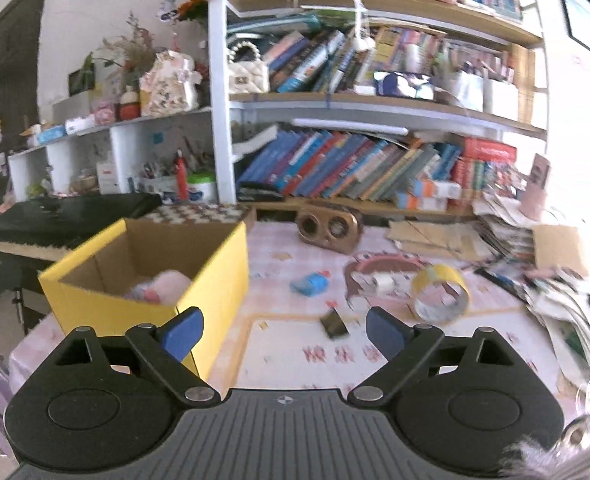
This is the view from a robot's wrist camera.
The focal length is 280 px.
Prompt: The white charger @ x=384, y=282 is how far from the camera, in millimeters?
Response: 447 mm

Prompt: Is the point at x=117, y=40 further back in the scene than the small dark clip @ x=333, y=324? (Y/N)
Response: Y

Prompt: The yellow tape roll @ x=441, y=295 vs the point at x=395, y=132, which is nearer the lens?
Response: The yellow tape roll @ x=441, y=295

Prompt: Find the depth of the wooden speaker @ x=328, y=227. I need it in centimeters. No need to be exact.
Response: 58 cm

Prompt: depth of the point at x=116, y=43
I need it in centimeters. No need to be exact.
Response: 65 cm

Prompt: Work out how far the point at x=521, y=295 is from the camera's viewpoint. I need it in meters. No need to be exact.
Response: 0.41 m

